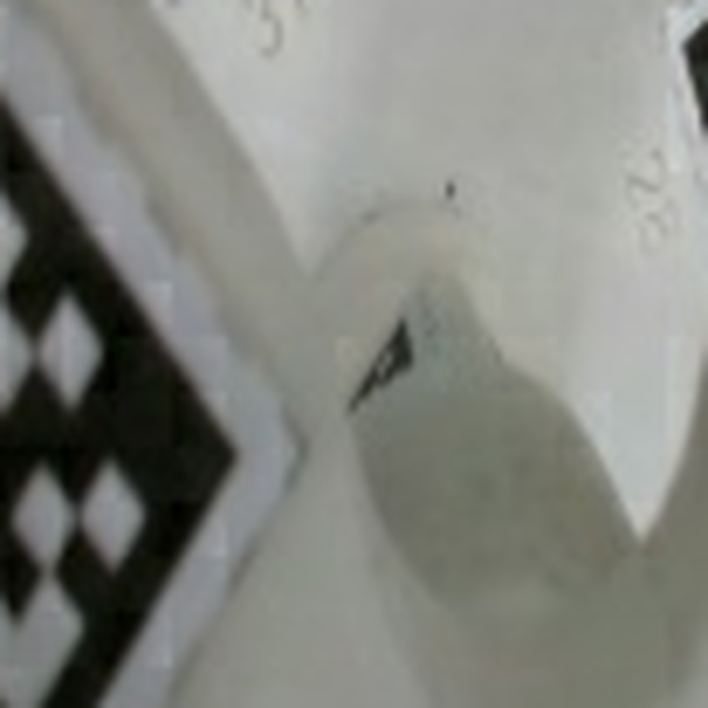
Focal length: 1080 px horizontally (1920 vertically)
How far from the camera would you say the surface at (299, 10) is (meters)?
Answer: Estimated at 0.135m.
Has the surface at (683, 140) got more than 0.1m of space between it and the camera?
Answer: yes
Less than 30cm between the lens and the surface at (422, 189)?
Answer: yes
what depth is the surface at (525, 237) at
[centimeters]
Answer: Close to 13.9cm.
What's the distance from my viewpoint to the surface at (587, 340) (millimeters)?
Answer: It's 141mm away.
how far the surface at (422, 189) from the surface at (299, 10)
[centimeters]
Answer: My estimate is 2.0cm.
